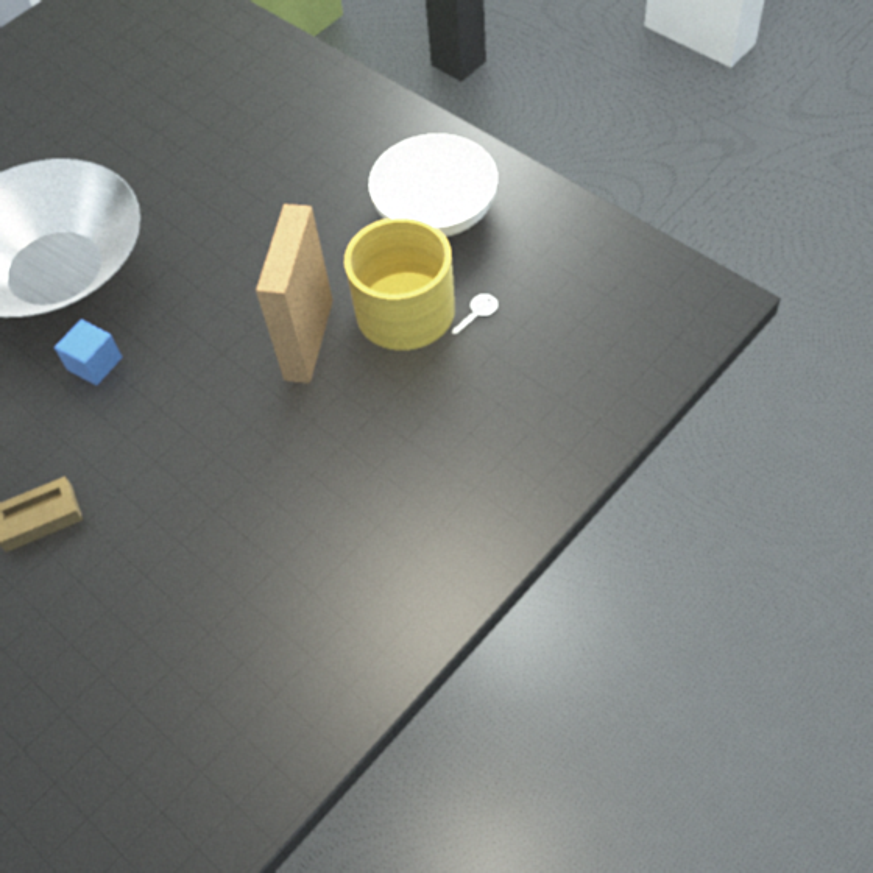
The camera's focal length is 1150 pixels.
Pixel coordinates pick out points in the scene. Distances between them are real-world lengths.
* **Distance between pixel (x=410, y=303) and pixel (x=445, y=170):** 24.7cm
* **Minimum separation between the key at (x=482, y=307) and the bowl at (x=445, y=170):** 7.4cm
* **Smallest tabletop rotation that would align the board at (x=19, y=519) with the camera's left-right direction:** 25 degrees
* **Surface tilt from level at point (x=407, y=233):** 90 degrees
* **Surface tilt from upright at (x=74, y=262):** 90 degrees
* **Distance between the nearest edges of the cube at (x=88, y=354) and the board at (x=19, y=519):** 11.6cm
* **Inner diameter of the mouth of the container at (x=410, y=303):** 9.3cm
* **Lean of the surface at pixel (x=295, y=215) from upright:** 90 degrees
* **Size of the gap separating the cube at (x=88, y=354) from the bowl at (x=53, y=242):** 1.8cm
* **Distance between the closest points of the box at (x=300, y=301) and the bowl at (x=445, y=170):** 9.6cm
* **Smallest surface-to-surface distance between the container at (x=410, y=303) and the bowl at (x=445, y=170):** 2.5cm
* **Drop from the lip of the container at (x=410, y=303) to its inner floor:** 7.8cm
